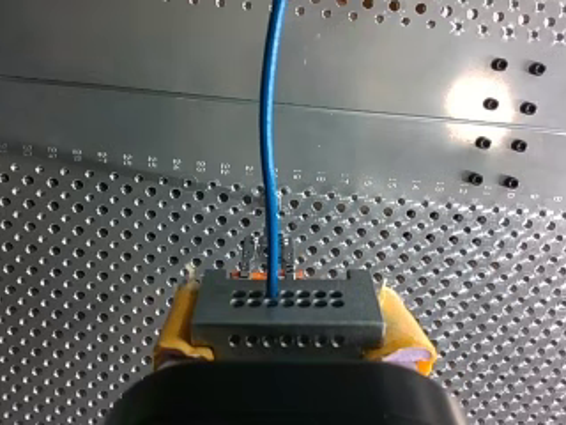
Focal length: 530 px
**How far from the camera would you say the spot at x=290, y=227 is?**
45.5 centimeters

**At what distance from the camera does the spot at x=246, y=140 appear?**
43.3 centimeters

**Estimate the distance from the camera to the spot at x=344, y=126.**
43.2 centimeters

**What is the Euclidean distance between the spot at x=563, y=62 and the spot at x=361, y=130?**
16.3 centimeters

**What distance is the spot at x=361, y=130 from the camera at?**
43.3 centimeters

